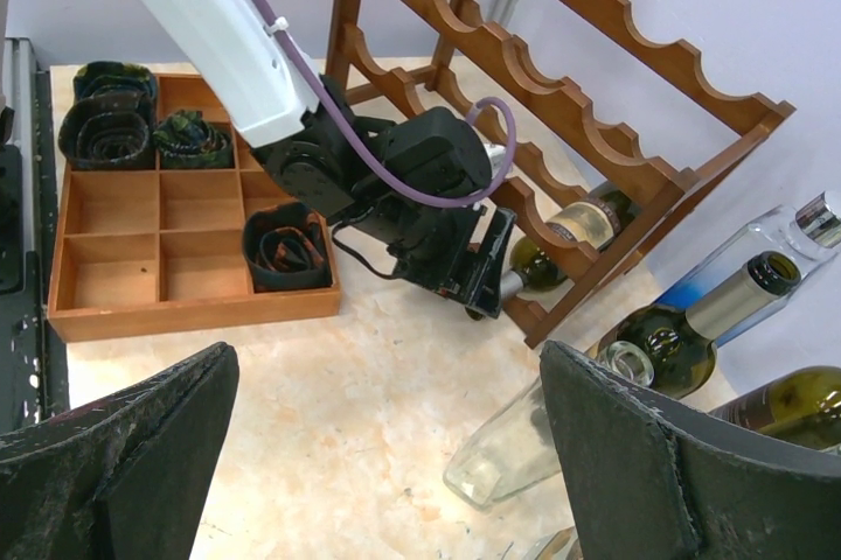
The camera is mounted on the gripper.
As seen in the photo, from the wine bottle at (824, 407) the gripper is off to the left.
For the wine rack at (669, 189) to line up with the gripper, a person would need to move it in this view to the left.
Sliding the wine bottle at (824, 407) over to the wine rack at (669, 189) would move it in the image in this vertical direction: up.
